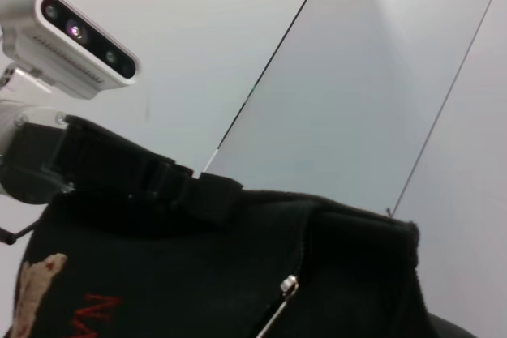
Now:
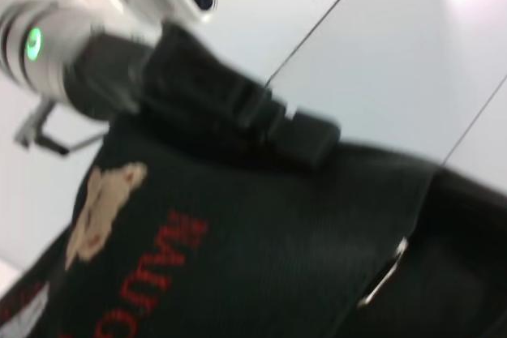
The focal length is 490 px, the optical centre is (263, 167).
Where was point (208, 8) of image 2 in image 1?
[133, 75]
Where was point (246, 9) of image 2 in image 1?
[193, 54]
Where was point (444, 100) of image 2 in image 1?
[396, 105]
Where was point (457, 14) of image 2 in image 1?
[394, 22]
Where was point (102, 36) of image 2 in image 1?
[26, 126]
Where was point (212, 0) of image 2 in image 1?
[134, 68]
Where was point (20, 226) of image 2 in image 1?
[7, 308]
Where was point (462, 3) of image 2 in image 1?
[396, 11]
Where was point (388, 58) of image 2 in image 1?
[337, 75]
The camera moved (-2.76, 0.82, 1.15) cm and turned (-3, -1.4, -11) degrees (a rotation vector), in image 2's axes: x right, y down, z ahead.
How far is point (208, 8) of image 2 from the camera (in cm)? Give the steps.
Match in image 1: (133, 75)
Lens distortion: small
Corrected for the turn = (133, 75) rotated by (3, 1.4, 11) degrees = (167, 27)
Shift in x = 167 - 208 = -41 px
Pixels from centre = 167 - 263 = -96 px
Depth = (focal length · move right - pixels from centre · move ahead) / shift = (490 · (-2.76) - (-96) · 1.15) / (-41) = (-1352.4 - (-110.4)) / (-41) = -1242 / (-41) = 30.3 cm
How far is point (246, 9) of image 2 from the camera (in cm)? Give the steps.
Match in image 1: (193, 54)
Lens distortion: small
Corrected for the turn = (193, 54) rotated by (3, 1.4, 11) degrees = (230, 17)
Shift in x = 230 - 246 = -16 px
Pixels from centre = 230 - 263 = -33 px
Depth = (focal length · move right - pixels from centre · move ahead) / shift = (490 · (-2.76) - (-33) · 1.15) / (-16) = (-1352.4 - (-37.95)) / (-16) = -1314.45 / (-16) = 82.2 cm
